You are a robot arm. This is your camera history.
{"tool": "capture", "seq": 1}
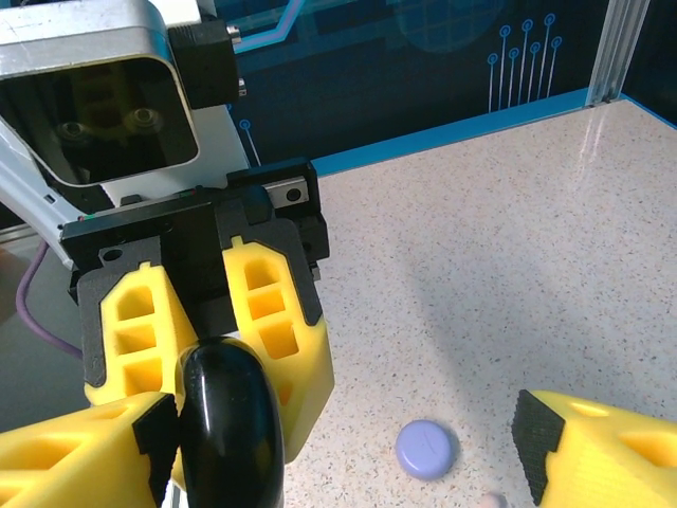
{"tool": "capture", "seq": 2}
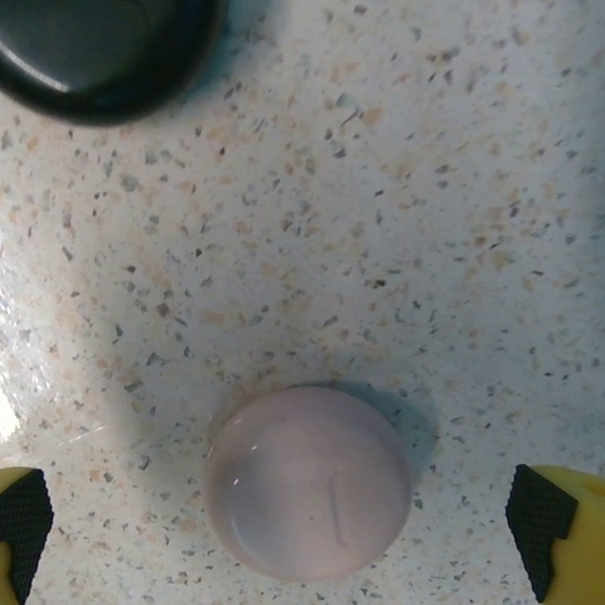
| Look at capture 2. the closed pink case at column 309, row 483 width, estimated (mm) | 48 |
